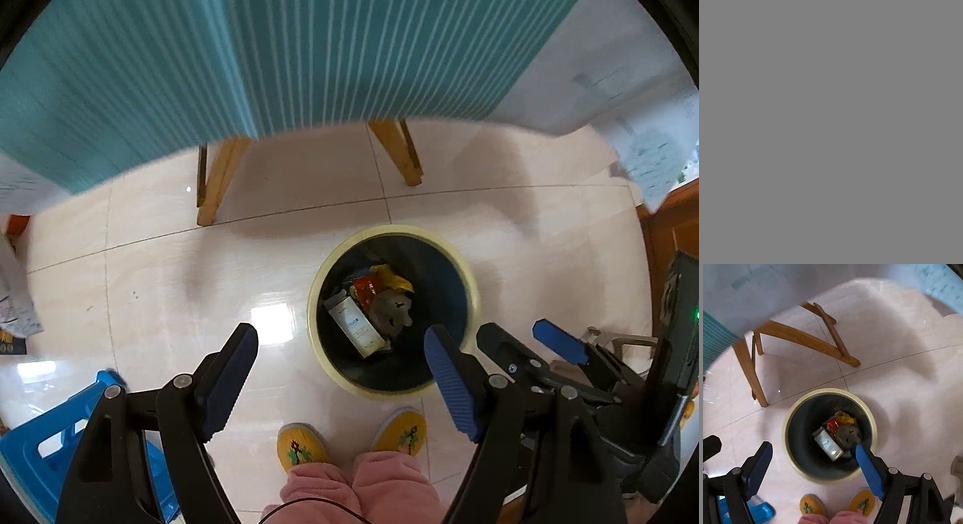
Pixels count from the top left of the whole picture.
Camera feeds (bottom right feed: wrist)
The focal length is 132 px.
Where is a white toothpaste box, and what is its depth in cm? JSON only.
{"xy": [828, 444], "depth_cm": 47.7}
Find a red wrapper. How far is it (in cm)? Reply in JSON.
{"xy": [833, 424], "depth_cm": 50.0}
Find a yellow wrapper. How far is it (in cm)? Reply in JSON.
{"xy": [843, 417], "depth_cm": 49.1}
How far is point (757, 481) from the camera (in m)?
0.083
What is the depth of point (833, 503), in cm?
49.9
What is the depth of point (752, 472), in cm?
7.9
